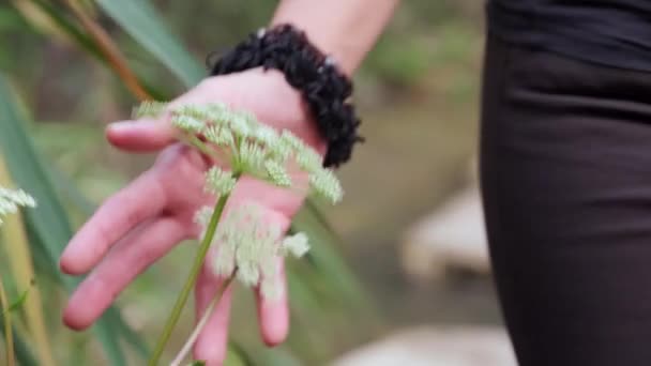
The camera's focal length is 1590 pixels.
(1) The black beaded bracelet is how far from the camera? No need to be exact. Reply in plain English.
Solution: The black beaded bracelet has a depth from the camera of 0.94 m.
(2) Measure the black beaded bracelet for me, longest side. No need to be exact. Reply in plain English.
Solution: The actual length of the black beaded bracelet is close to 0.09 m.
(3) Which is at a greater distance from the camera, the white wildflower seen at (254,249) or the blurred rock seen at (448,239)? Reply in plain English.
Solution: As for the white wildflower seen at (254,249) and the blurred rock seen at (448,239), the farther away is the blurred rock.
